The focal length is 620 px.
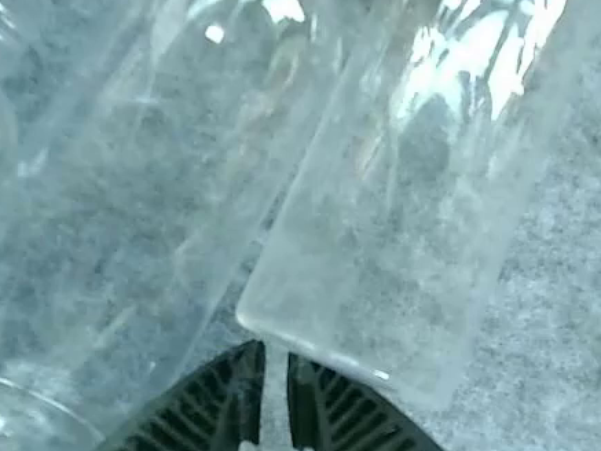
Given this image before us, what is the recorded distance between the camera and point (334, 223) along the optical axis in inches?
5.28

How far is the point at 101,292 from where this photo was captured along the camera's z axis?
4.96 inches

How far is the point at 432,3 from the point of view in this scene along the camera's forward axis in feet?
0.468

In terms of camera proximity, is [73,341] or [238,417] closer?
[238,417]

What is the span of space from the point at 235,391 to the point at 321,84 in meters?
0.069

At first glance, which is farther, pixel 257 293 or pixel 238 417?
pixel 257 293

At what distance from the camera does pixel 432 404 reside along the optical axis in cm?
13.4

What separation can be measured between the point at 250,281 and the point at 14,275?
4.6cm

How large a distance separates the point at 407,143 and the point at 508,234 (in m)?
0.031

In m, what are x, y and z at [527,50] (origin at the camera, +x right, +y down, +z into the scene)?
(0.053, -0.041, 0.145)

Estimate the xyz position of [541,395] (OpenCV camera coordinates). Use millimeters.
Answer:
(55, 38, 138)

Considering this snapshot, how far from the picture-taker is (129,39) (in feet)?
0.434

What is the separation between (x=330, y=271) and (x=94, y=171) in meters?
0.053

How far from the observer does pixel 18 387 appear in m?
0.122

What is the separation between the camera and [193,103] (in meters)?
0.133

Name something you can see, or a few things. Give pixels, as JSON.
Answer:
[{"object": "clear bottle", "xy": [428, 190]}]

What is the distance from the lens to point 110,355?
12.5cm
